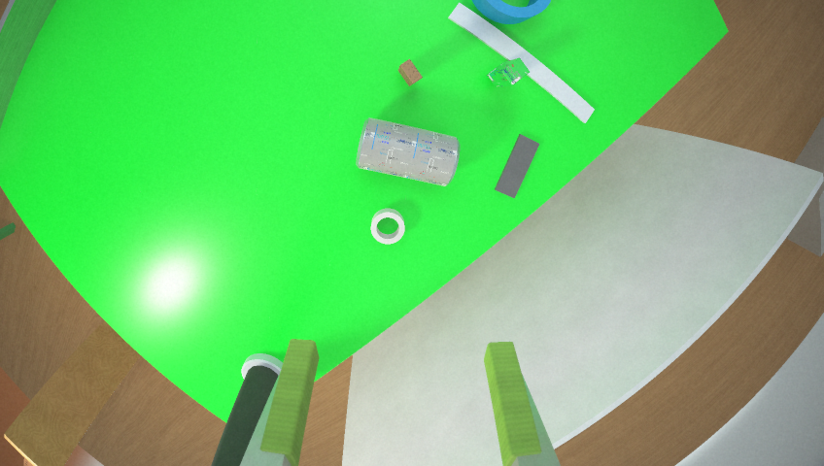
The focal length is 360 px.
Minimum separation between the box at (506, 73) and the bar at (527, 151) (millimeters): 74
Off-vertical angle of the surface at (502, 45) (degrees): 90
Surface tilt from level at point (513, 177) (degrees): 0
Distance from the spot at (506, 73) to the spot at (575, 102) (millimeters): 148
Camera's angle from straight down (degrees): 21
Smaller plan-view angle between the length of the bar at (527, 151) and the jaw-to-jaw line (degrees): 69
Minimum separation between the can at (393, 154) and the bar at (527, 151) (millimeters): 77
